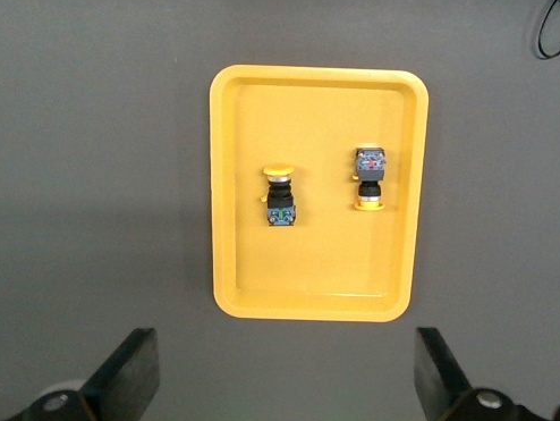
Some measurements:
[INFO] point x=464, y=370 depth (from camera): 64.5 cm
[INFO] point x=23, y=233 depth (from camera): 63.1 cm
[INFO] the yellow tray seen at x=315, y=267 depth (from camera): 61.6 cm
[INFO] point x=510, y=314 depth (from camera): 61.5 cm
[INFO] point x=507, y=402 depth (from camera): 10.2 cm
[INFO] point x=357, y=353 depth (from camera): 64.9 cm
